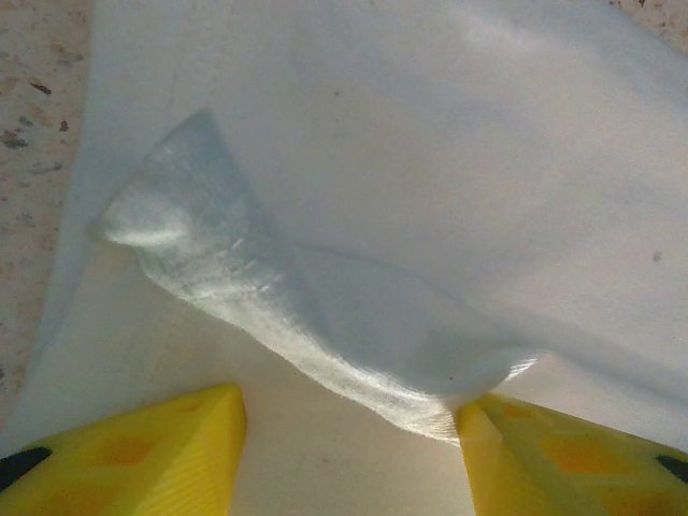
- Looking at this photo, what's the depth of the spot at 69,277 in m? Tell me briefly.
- Close to 0.086 metres.
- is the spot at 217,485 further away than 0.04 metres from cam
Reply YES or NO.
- YES
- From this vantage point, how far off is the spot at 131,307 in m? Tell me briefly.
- 0.090 metres.
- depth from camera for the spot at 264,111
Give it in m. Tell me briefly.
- 0.092 metres from the camera.
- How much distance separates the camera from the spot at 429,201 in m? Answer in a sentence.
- It's 0.106 metres away.
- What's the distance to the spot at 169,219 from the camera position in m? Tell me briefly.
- Close to 0.090 metres.
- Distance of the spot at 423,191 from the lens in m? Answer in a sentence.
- It's about 0.106 metres away.
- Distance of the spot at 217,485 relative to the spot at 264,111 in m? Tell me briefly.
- About 0.077 metres, straight-line.
